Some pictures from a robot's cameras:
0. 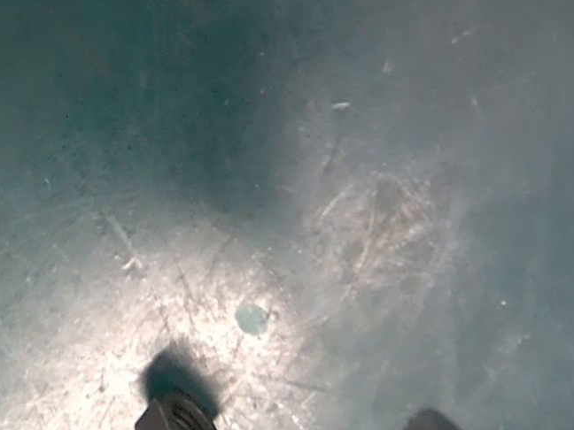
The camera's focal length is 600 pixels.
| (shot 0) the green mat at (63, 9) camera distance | 5.5 inches |
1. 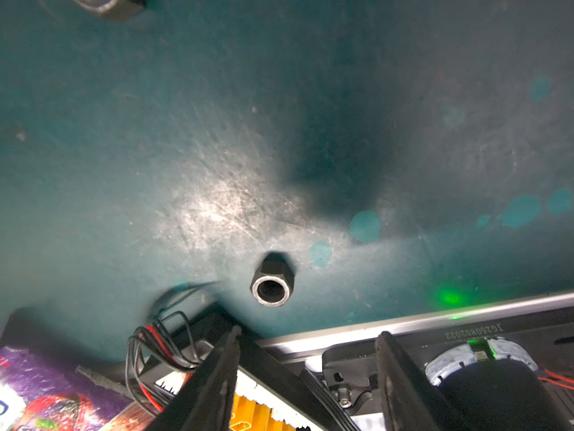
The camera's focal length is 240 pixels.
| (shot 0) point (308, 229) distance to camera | 6.6 inches |
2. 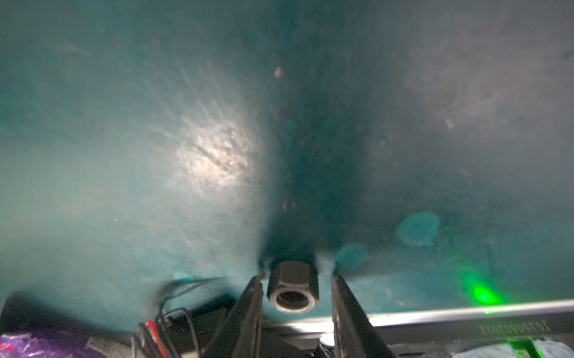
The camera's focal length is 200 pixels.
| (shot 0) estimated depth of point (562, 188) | 6.9 inches |
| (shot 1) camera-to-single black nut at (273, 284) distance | 5.4 inches |
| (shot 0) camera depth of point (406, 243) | 6.8 inches |
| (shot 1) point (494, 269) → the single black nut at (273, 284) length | 4.9 inches |
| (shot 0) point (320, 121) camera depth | 6.3 inches |
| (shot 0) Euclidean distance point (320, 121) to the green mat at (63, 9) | 2.8 inches |
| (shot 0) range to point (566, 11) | 6.5 inches |
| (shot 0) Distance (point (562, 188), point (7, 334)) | 5.9 inches |
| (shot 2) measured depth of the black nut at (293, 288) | 3.2 inches |
